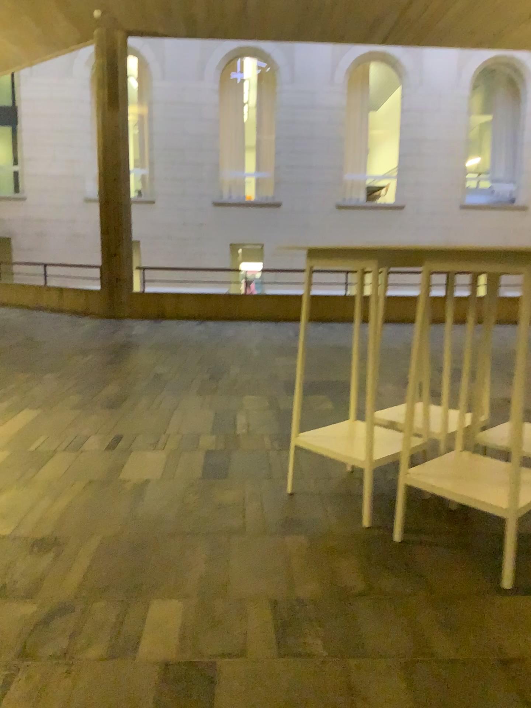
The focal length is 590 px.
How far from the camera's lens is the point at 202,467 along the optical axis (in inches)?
125

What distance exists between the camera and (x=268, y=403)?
4484mm

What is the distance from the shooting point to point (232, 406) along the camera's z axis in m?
4.40

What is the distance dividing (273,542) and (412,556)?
0.54m

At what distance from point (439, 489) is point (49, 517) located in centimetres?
165

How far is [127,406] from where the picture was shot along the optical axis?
4.39 m

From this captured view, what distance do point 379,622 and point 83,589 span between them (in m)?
0.99

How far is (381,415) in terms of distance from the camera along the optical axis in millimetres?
2973

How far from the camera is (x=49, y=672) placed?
1610mm

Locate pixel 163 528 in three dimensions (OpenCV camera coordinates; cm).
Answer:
(-43, 77, 247)

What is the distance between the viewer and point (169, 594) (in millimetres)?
1978

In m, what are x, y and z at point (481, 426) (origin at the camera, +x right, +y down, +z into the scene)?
(1.02, 0.37, 2.75)

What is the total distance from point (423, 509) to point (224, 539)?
93 cm

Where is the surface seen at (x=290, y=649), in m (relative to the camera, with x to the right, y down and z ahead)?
(0.08, 0.89, 1.72)

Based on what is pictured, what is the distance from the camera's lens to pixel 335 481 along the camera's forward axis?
302cm

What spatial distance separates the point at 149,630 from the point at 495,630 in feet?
3.51

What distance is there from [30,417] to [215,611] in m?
2.63

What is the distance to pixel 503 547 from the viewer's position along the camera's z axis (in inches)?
79.0
